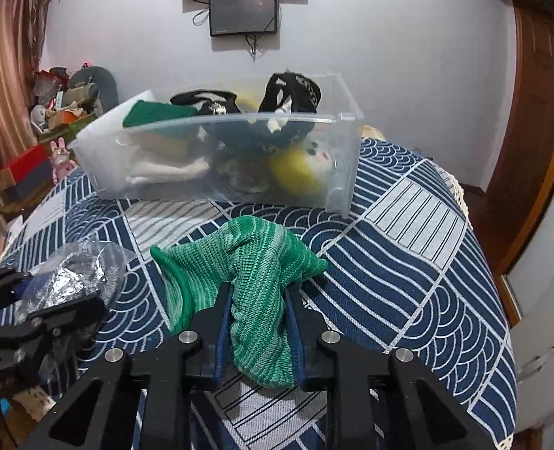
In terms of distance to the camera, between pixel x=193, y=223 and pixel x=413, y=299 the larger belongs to pixel x=193, y=223.
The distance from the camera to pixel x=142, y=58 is 45.6 in.
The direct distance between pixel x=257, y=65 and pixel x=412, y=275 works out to 59.1 in.
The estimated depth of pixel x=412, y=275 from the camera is 5.2 in.
